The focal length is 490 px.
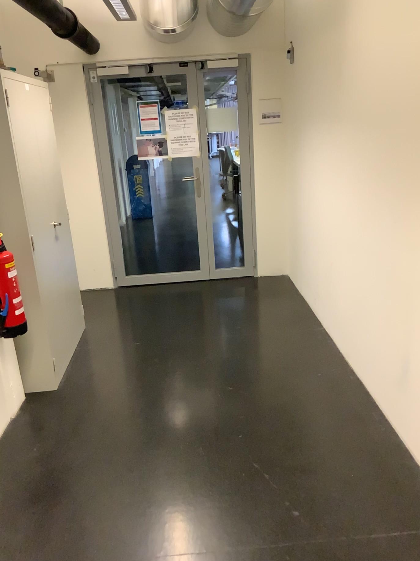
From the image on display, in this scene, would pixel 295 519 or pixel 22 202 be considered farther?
pixel 22 202

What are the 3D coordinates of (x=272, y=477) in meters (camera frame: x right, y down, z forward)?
(0.28, 0.90, 2.23)

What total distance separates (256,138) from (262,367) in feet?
7.71

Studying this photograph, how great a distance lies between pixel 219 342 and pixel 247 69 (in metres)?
2.52

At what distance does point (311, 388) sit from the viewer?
2931mm

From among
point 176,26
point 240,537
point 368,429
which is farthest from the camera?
point 176,26

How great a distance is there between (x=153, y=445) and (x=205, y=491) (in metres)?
0.44

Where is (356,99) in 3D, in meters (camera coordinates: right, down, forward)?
(0.80, -0.98, 2.63)

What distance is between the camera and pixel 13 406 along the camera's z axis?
2774 millimetres

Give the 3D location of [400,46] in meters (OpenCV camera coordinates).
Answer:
(0.82, -1.00, 2.08)

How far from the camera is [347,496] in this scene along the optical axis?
82.4 inches

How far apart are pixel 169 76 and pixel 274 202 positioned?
1.55 m

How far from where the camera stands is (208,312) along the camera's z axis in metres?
4.19

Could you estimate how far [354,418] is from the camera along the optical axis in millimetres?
2600

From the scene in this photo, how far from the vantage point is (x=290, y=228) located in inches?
190

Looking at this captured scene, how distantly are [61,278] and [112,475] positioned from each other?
151 centimetres

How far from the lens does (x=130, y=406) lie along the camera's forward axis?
9.40 feet

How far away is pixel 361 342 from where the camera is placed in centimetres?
287

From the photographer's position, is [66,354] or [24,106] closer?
[24,106]

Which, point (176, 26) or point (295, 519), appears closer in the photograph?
point (295, 519)

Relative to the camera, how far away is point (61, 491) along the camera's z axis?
2.23m

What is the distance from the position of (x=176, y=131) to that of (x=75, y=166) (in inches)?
40.0

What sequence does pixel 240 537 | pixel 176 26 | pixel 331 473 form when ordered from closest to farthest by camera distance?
pixel 240 537
pixel 331 473
pixel 176 26
